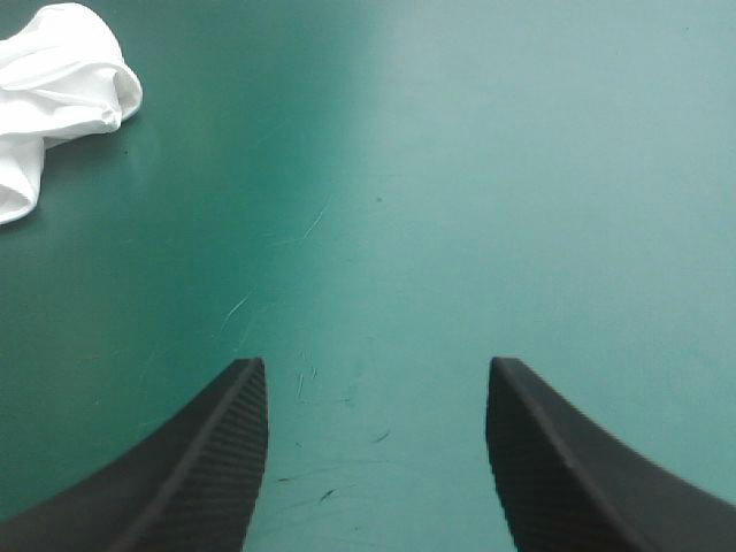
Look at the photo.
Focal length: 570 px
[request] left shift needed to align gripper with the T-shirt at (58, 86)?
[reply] yep
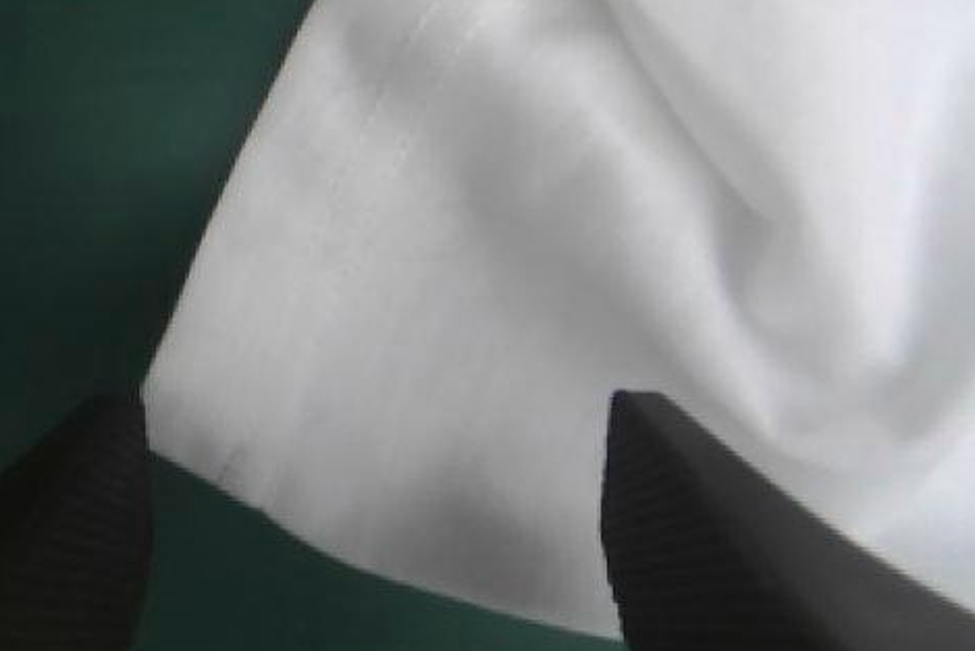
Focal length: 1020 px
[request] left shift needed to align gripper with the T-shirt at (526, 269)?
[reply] nope
